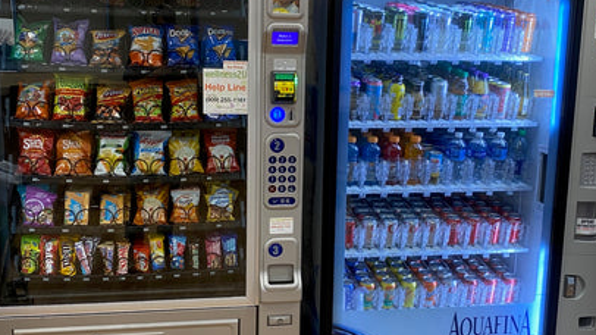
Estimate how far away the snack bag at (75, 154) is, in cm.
258.6
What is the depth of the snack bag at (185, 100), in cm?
260.2
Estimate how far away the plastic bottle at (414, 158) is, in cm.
286.9
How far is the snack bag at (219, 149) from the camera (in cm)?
266.6
